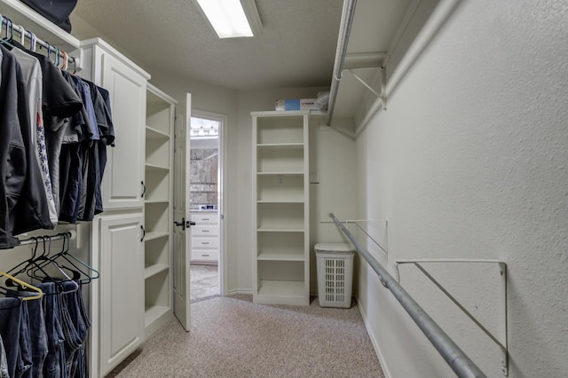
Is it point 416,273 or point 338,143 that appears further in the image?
point 338,143

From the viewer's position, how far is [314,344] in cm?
203

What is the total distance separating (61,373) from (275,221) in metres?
2.21

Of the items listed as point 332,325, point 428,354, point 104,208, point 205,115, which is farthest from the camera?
point 205,115

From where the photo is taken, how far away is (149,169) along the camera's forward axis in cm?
248

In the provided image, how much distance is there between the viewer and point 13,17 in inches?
48.4

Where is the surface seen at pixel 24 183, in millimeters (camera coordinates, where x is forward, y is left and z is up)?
(998, 1033, 23)

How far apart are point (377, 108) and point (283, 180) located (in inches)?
61.0

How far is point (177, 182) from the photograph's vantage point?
7.95 feet

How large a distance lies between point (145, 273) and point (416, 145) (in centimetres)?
228

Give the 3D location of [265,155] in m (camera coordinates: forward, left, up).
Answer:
(3.16, 0.23, 0.42)

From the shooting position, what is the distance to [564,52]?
1.51 ft

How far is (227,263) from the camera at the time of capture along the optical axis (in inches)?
122

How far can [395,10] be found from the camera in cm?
121

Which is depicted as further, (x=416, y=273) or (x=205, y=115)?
(x=205, y=115)

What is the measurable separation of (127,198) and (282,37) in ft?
6.03

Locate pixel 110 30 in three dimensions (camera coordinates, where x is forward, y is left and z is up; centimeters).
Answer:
(213, 148, 135)

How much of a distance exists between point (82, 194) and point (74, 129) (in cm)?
35

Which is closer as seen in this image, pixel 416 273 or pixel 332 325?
pixel 416 273

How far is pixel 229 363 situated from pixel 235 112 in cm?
268

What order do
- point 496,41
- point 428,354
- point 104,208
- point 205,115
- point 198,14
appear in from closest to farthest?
point 496,41
point 428,354
point 104,208
point 198,14
point 205,115

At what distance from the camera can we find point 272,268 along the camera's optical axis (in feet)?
10.4

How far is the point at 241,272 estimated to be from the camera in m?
3.20
